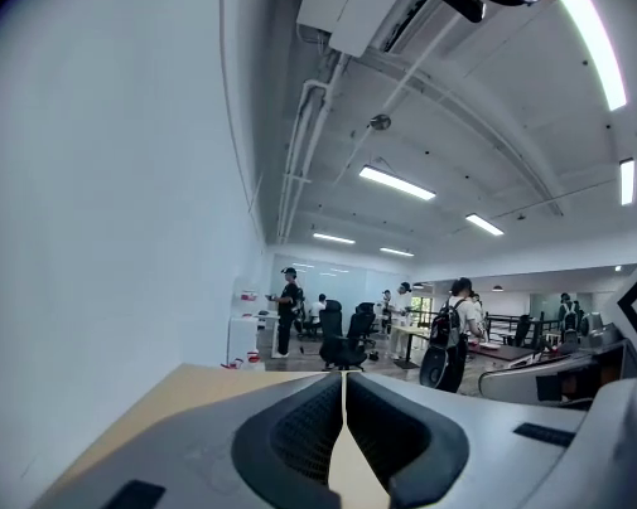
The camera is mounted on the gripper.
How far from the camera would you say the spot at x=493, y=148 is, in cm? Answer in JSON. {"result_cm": 173.9}
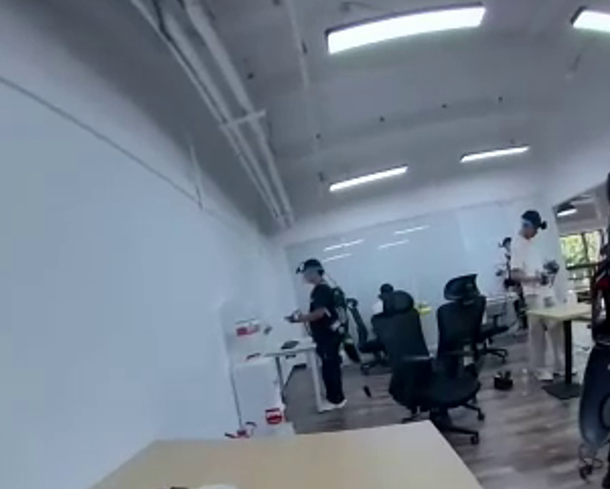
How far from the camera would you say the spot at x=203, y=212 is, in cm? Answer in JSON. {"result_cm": 235.0}
